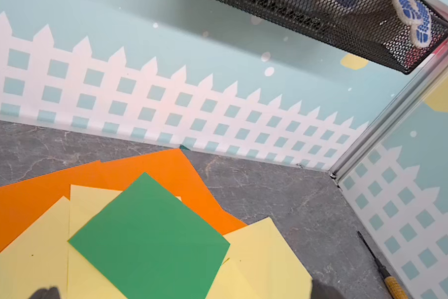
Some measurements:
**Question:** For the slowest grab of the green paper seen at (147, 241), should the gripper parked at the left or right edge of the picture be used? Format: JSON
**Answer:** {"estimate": "right"}

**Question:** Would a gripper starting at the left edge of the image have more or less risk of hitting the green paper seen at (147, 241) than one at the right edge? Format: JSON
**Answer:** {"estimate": "more"}

